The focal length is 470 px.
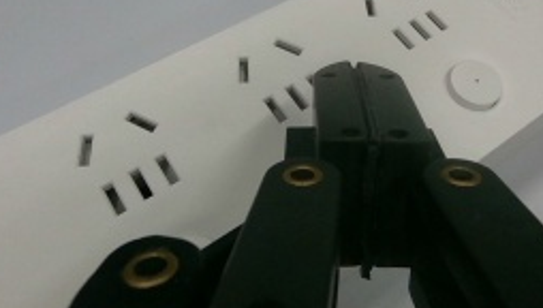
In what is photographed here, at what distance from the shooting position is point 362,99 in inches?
3.67

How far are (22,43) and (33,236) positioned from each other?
90 mm

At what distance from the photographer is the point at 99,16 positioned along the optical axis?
0.17 m

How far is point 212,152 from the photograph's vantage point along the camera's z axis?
0.11 metres

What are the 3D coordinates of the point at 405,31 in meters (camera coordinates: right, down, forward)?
(0.038, -0.035, 0.127)

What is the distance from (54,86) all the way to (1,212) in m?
0.06

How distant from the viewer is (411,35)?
4.99 inches

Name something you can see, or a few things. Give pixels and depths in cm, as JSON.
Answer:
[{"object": "strip", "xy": [221, 135], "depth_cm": 11.2}, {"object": "round button", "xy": [475, 84], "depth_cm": 11.8}]

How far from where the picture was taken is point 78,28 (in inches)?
6.58

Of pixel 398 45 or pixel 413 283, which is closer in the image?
pixel 413 283

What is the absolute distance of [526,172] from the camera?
0.14 m

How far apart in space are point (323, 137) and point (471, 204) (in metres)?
0.03

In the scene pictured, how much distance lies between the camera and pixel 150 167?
109 millimetres

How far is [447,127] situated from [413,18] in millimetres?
36

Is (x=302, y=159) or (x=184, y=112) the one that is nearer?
(x=302, y=159)

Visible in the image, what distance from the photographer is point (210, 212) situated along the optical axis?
4.11 inches

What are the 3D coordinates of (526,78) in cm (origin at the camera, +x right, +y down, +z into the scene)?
(7.1, -2.1, 12.1)

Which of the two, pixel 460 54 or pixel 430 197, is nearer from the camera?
pixel 430 197
